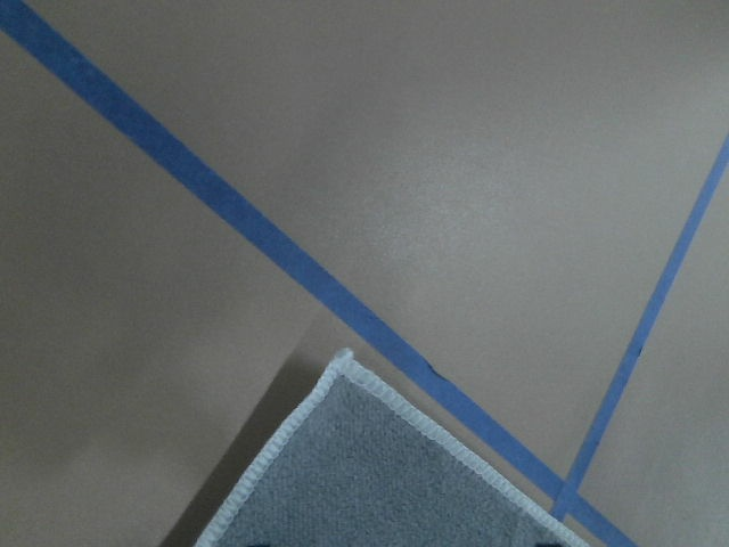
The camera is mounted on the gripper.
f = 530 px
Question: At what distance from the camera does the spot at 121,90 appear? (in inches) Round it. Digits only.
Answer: 6

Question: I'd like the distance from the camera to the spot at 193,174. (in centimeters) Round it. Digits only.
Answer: 17

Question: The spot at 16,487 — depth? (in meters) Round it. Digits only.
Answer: 0.15

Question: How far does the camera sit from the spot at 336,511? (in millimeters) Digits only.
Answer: 193

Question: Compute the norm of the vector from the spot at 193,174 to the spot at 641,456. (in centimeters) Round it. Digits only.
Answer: 26

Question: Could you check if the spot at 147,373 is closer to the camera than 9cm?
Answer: No

